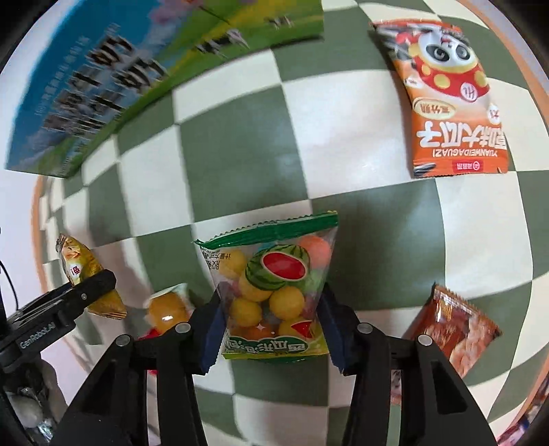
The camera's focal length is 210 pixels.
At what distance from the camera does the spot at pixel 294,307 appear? about 9.3 cm
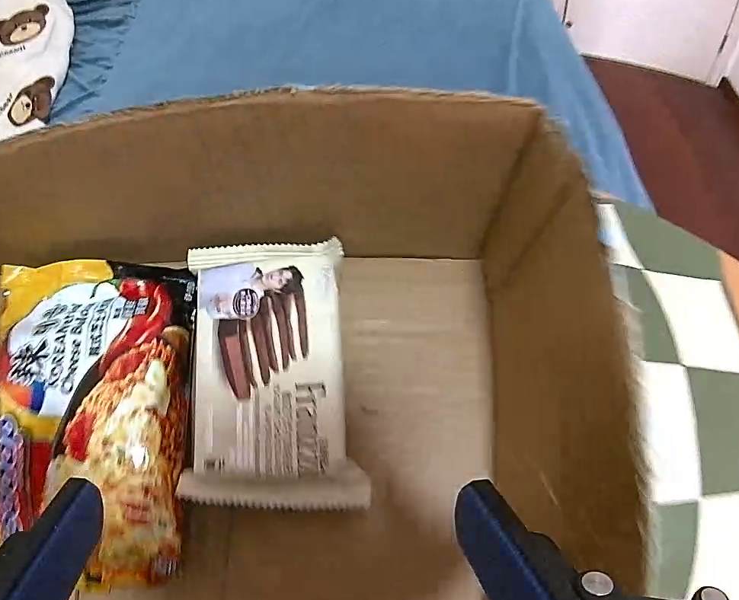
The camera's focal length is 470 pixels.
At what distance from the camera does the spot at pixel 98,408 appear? about 16.8 cm
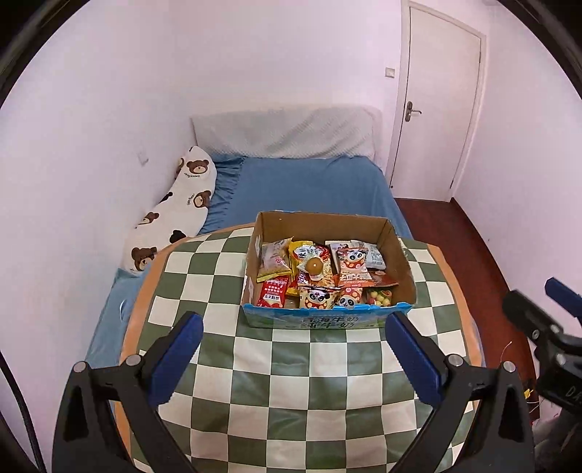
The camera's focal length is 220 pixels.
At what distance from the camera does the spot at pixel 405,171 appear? about 182.6 cm
